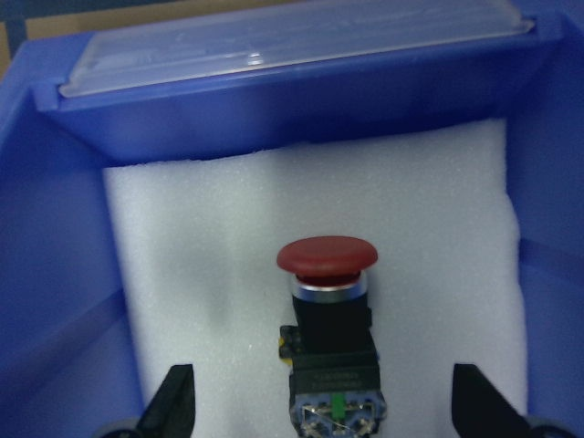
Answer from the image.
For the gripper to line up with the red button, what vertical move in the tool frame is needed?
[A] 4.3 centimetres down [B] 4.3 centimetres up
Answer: [B] 4.3 centimetres up
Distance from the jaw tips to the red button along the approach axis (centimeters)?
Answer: 1.1 centimetres
